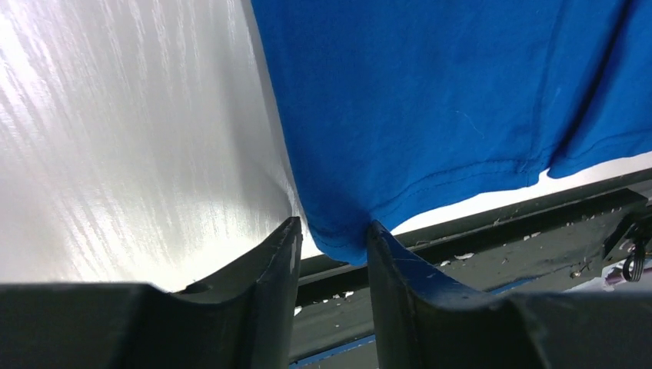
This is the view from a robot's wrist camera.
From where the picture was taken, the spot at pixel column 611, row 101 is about 6.8 inches away.
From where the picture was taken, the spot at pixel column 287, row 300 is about 4.0 inches away.
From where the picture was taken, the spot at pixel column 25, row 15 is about 3.2 inches away.
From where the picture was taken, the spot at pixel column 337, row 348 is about 9.5 inches away.
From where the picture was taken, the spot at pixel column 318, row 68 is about 4.3 inches away.
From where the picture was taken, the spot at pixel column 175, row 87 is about 4.0 inches away.
